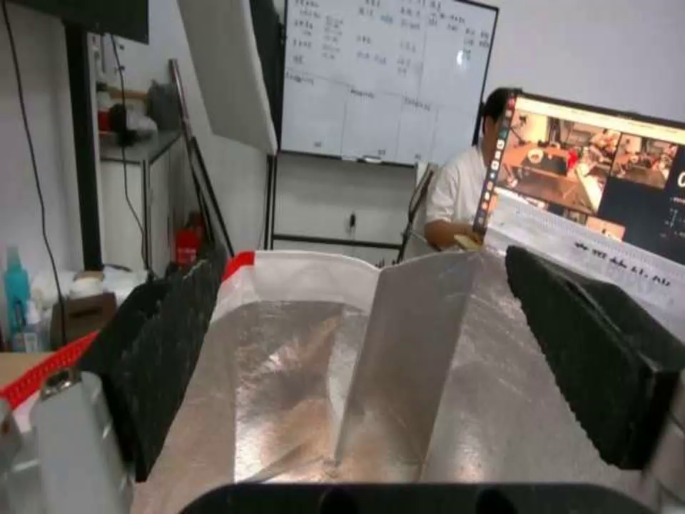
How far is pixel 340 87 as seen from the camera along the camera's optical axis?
8.554ft

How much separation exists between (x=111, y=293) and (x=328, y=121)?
6.335 feet

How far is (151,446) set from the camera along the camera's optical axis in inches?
3.23

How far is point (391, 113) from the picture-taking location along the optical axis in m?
2.760

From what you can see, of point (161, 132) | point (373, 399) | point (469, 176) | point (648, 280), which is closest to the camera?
point (648, 280)

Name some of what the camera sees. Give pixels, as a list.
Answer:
- takeout bag (321,371)

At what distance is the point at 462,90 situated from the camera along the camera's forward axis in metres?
2.835

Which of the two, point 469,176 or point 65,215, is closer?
point 65,215

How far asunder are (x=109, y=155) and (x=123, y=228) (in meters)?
0.248

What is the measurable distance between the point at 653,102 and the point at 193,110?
4.167m

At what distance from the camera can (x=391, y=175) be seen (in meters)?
3.050

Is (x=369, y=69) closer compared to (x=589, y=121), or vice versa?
(x=589, y=121)

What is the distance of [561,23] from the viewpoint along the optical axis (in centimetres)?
295.0

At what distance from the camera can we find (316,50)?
2486 mm

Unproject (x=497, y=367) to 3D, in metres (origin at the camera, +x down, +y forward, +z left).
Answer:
(0.066, 0.271, -0.119)

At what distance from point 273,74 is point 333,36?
1.080 metres

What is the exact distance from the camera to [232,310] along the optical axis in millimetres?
247

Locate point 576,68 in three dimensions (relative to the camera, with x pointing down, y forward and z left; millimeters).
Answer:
(-1236, 3075, -2051)
